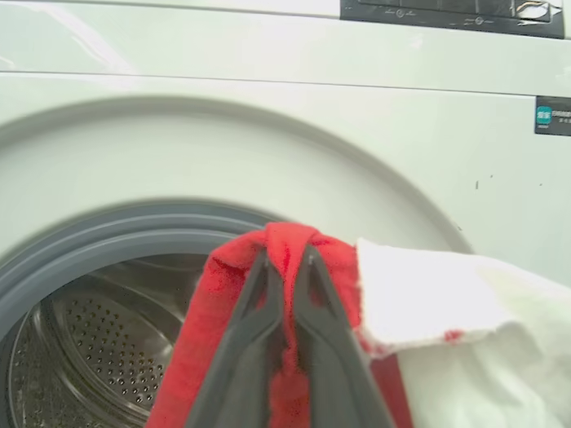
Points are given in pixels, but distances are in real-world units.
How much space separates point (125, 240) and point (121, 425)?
0.439 metres

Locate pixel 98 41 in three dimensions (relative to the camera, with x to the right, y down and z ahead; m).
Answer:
(-0.103, -0.095, 0.220)

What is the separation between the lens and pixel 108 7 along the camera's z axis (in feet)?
0.719

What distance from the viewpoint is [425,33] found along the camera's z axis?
233 mm

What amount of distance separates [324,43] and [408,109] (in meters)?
0.063

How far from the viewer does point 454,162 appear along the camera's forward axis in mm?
244

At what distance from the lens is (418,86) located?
0.775 feet

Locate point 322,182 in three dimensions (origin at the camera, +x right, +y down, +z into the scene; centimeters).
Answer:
(2.4, -2.0, 25.4)

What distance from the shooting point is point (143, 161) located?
0.800 feet

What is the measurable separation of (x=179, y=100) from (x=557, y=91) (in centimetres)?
23.1

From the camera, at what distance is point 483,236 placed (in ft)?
0.827

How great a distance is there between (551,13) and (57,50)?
0.291 m

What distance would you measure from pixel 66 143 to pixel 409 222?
22.0 cm

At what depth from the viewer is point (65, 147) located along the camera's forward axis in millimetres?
238

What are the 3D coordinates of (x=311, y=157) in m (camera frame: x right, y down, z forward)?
(0.017, -0.035, 0.250)

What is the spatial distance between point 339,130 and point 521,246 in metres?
0.142

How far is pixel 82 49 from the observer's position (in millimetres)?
219

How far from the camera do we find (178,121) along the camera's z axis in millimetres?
241
